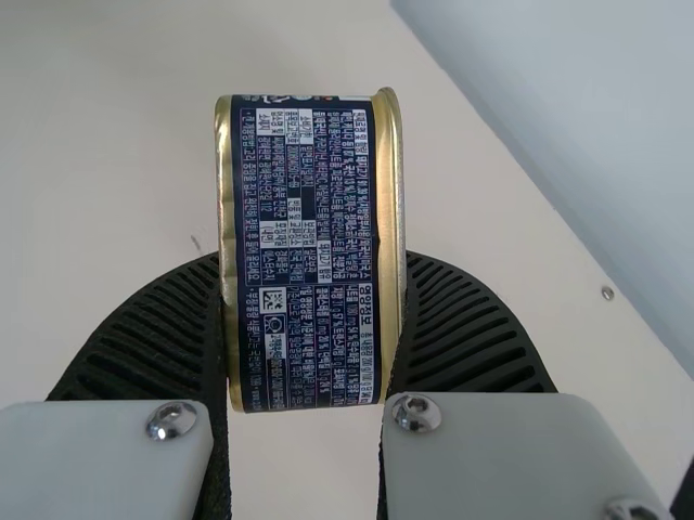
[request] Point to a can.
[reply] 308,255
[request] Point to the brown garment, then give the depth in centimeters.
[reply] can't see any brown garment
